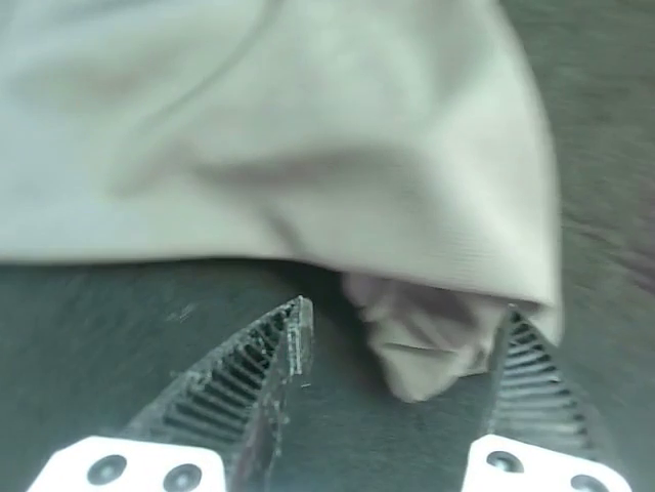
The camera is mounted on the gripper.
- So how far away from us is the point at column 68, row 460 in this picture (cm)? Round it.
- 7 centimetres
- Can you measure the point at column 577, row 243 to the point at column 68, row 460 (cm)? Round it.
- 21 centimetres
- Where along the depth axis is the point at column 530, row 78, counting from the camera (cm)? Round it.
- 21 centimetres
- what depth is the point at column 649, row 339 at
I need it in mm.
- 215 millimetres
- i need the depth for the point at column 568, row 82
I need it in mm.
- 213 millimetres
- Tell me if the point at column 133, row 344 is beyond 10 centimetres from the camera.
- Yes
